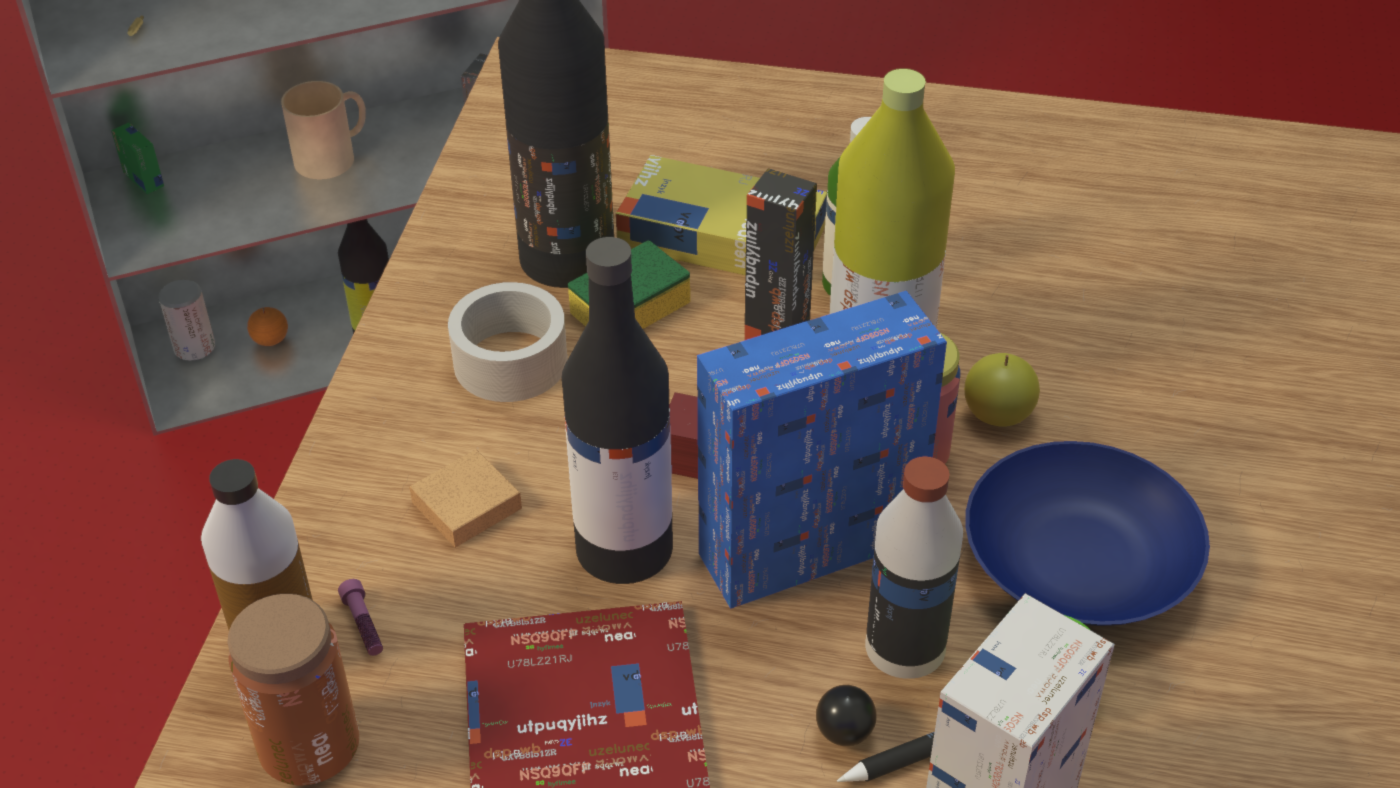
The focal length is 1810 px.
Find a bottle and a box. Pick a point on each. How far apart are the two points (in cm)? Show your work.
Bottle: pixel (914, 574), depth: about 123.7 cm
Box: pixel (811, 442), depth: about 127.3 cm
Difference in the image plane: about 11.2 cm
Depth difference = 127.3 - 123.7 = 3.6 cm
Distance = sqrt(difference in the image plane^2 + depth difference^2) = sqrt(11.2^2 + 3.6^2) = 11.8 cm
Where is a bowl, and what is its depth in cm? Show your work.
Location: (1087, 532)
Opposite edges: (972, 490), (1203, 572)
Apparent size = sqrt((1203 - 972)^2 + (572 - 490)^2) = 245 px
Real size: about 18.3 cm
Depth = focal length * real size / apparent size = 1810 * 18.3 / 245 = 135.2 cm
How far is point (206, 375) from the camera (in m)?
2.88
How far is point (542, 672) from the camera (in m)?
1.31
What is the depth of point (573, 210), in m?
1.56
